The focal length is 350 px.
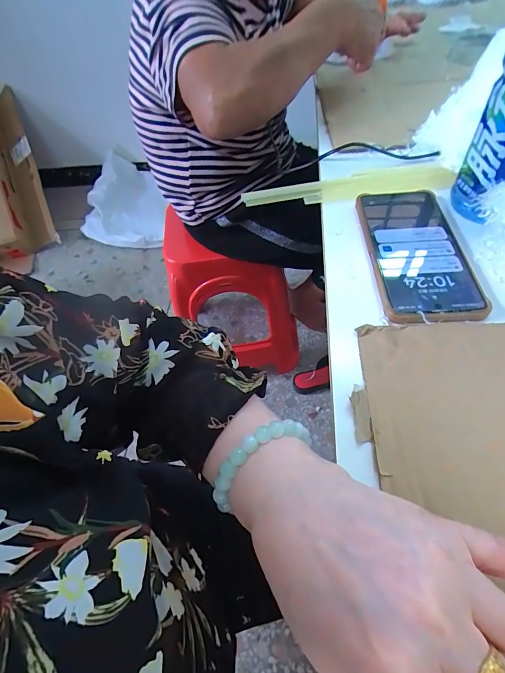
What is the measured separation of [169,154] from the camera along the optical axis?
0.701 meters

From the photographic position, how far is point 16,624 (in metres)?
0.118

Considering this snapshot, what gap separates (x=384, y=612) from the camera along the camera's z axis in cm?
13.1

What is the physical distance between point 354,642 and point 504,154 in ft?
1.175

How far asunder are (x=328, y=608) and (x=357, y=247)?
28.7 cm

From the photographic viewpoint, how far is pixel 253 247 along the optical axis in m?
0.789

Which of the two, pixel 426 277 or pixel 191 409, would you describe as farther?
pixel 426 277

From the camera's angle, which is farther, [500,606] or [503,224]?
[503,224]

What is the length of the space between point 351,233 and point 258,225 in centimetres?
41.2

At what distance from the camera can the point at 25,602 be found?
12.2cm

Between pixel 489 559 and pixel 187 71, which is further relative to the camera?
pixel 187 71

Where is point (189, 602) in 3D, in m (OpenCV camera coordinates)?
(-0.046, 0.194, 0.255)

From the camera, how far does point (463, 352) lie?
9.92 inches

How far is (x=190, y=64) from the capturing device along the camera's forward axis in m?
0.452

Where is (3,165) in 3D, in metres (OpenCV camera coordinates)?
(-1.247, -0.854, 1.741)

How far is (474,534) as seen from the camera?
0.513 feet

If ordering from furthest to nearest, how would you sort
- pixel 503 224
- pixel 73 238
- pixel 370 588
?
1. pixel 73 238
2. pixel 503 224
3. pixel 370 588

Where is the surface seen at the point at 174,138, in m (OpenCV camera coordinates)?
(-0.149, -0.376, 0.661)

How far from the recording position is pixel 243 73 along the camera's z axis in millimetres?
423

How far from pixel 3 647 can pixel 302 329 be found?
48.34 inches

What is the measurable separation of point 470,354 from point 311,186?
0.248 m

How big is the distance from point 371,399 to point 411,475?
0.174 feet

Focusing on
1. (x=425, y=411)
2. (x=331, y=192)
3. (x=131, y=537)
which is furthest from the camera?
(x=331, y=192)
